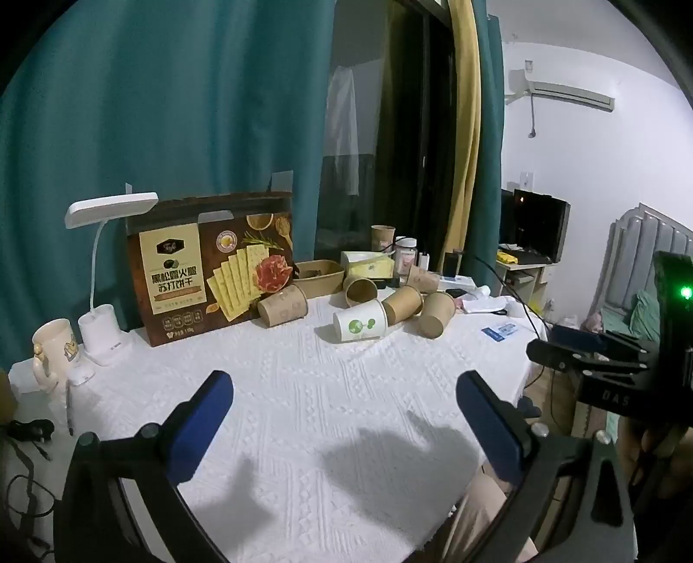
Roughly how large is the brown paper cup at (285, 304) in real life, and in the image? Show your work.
Actual size: about 9.6 cm
Opposite edges: (260, 314), (305, 297)
Size in the image = sqrt((305 - 260)^2 + (314 - 297)^2) = 48 px
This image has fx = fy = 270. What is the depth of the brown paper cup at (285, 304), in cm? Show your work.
Distance from the camera = focal length * actual size / size in the image = 270 * 9.6 / 48 = 54.0 cm
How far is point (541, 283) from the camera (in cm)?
144.8
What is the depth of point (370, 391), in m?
0.365
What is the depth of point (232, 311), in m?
0.498
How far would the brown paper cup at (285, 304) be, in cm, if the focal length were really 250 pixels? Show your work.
Distance from the camera = focal length * actual size / size in the image = 250 * 9.6 / 48 = 50.0 cm
